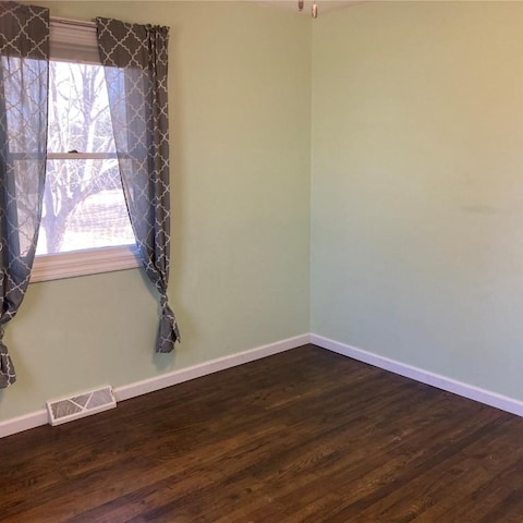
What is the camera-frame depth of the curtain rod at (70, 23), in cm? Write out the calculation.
Opposite edges: (50, 20), (95, 24)
Actual size across the view ~ 22.7 cm
Size in pixels = sqrt((95 - 50)**2 + (24 - 20)**2) = 45 px
Focal length ~ 560 px
Depth = focal length * actual size / size in pixels = 560 * 22.7 / 45 = 282.5 cm
